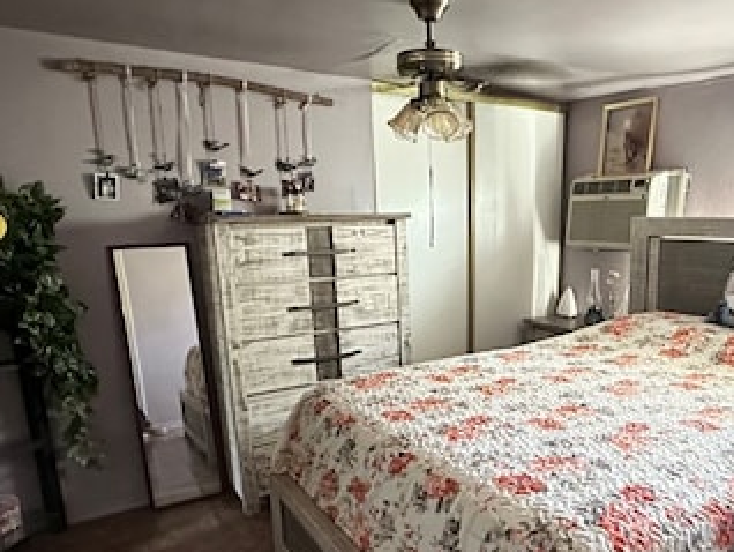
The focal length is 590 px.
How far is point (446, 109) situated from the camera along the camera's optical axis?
222cm

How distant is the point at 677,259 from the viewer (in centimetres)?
301

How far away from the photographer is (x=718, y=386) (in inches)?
77.9

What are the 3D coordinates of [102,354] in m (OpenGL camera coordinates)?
(-1.20, -0.40, -3.09)

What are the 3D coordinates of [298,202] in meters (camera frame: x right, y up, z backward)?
(-0.31, 0.36, -3.28)

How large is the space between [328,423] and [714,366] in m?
1.61

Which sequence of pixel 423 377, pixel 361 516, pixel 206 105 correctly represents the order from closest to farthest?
pixel 361 516 → pixel 423 377 → pixel 206 105

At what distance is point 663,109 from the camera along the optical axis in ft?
11.1

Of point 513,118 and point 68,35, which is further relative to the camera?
point 513,118

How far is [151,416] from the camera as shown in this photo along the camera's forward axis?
10.4 feet

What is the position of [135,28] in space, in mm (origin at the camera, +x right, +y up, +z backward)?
(-898, 986, -2818)

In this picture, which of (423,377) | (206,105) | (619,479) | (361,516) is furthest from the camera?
(206,105)

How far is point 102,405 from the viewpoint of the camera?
3105 millimetres

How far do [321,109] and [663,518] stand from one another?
2890 millimetres

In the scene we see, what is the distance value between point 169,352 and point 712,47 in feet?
9.79

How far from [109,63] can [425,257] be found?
1903mm

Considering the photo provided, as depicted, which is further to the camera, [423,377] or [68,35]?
[68,35]

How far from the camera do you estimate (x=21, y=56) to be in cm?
292

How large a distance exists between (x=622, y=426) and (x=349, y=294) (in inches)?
71.2

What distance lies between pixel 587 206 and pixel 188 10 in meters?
2.52

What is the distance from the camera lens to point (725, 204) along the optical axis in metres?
3.03

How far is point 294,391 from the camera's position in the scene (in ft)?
10.2

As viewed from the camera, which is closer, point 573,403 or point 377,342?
point 573,403
